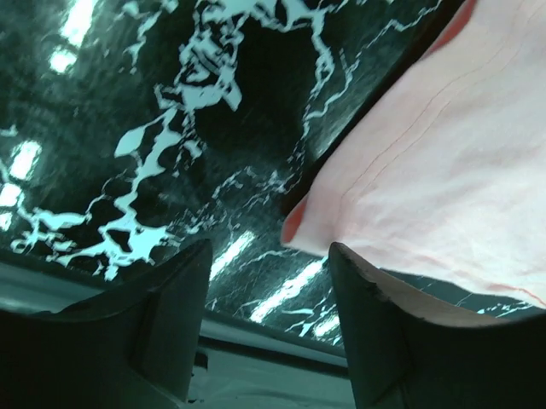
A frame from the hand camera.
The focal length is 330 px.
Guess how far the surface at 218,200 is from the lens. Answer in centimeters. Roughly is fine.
Close to 15 cm.

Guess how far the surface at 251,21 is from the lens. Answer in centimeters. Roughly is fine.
Close to 10 cm.

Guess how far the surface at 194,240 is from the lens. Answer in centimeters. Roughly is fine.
Close to 16 cm.

